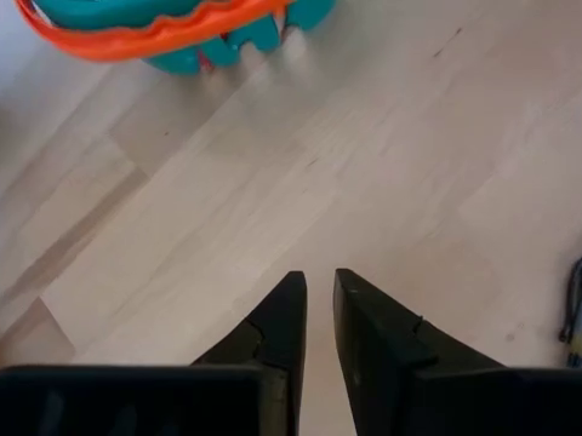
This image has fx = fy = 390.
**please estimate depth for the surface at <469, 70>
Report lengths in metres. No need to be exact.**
Roughly 0.22 m

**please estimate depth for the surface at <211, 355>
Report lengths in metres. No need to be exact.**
Roughly 0.06 m

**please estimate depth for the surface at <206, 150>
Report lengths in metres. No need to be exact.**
Roughly 0.24 m

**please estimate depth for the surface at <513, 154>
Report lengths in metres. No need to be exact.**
Roughly 0.21 m

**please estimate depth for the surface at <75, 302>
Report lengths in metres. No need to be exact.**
Roughly 0.24 m

